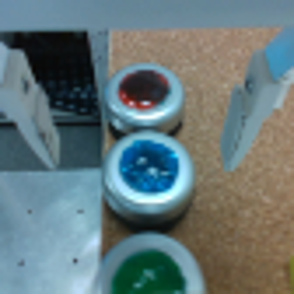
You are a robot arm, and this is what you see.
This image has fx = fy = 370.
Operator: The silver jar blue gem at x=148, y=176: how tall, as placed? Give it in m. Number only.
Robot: 0.045
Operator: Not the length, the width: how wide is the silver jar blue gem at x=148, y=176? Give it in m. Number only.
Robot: 0.064
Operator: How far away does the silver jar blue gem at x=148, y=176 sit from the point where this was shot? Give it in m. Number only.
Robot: 0.253
